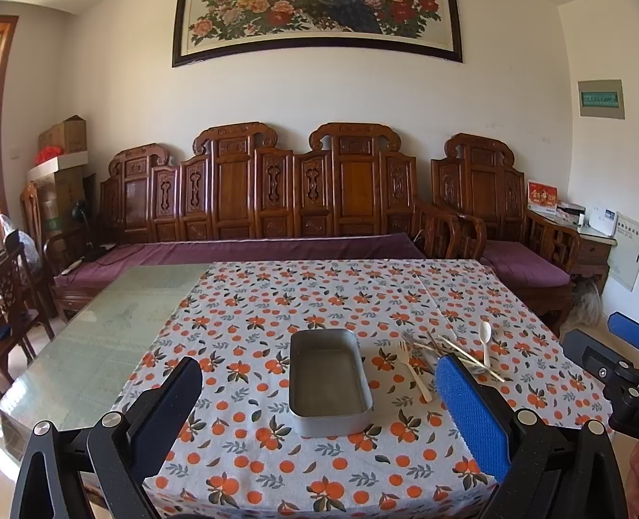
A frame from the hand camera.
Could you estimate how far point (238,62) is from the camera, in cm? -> 140.6 cm
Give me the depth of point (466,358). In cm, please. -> 51.5 cm
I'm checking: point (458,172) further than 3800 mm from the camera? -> no
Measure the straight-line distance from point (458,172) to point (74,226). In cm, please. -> 244.7 cm
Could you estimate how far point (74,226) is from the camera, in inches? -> 53.0 in
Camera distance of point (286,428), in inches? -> 15.2 in
